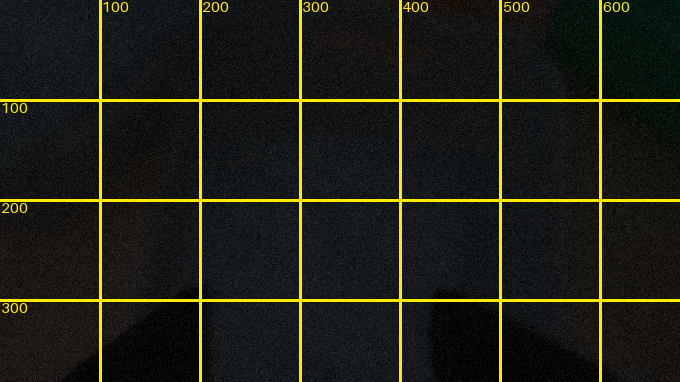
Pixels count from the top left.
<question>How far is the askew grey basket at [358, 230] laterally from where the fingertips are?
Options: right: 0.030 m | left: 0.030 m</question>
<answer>right: 0.030 m</answer>
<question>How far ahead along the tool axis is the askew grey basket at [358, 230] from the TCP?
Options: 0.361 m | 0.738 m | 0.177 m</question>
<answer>0.177 m</answer>
